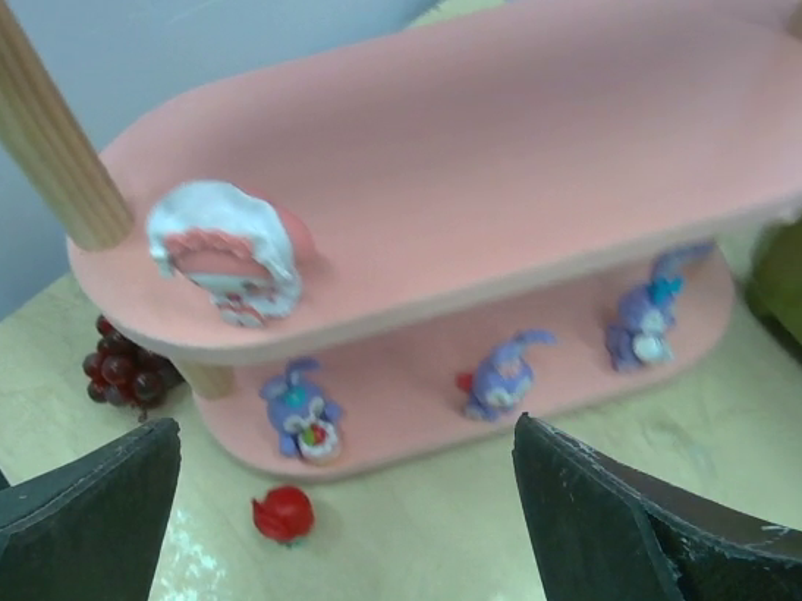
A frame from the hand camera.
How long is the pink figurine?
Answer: About 0.06 metres.
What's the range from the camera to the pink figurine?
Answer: That's 0.19 metres.
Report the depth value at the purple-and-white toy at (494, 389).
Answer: About 0.34 metres.
